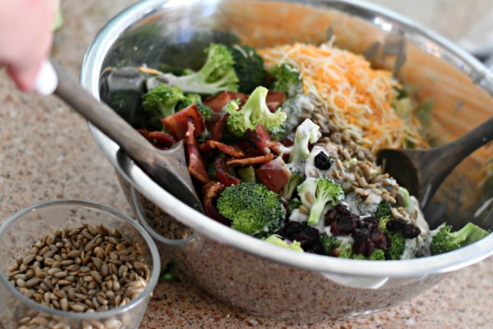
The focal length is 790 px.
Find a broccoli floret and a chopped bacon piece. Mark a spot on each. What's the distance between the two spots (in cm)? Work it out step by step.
Broccoli floret: at (206, 74), depth ≈ 67.9 cm
Chopped bacon piece: at (195, 155), depth ≈ 56.9 cm
Difference across the image ≈ 7.1 cm
Depth difference = 67.9 - 56.9 = 11.0 cm
Straight-line distance = √(difference across the image² + depth difference²) = √(7.1² + 11.0²) = 13.1 cm
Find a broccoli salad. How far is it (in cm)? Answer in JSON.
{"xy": [295, 149], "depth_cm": 58.0}
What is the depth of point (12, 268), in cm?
51.9
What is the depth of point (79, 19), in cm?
84.2
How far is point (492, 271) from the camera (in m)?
0.661
